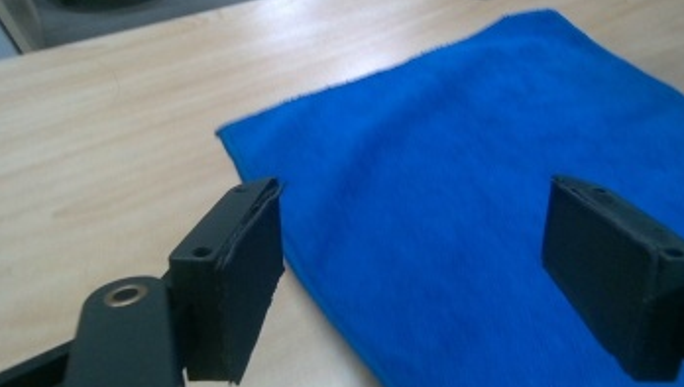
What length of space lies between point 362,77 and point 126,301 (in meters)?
0.27

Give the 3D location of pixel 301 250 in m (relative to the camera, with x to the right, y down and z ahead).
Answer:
(-0.019, 0.027, 0.207)

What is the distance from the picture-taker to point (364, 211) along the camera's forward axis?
222 mm

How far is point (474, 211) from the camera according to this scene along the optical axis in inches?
8.68

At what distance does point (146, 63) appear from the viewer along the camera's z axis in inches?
12.64

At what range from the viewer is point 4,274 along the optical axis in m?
0.20

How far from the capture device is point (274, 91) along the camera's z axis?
29.6cm

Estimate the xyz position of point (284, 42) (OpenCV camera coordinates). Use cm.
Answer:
(-4.6, -12.2, 34.1)

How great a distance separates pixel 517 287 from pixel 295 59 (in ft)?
0.75

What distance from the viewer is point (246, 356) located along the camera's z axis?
7.9cm

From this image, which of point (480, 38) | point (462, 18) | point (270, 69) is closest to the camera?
point (270, 69)

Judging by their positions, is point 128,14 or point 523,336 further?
point 128,14

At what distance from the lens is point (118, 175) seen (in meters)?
0.24

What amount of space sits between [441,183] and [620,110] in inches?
5.94

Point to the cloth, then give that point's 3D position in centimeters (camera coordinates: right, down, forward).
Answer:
[502, 201], at (8.6, 0.4, 22.4)

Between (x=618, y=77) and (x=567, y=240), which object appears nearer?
(x=567, y=240)

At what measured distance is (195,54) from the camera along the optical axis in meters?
0.33

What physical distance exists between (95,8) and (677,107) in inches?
73.28
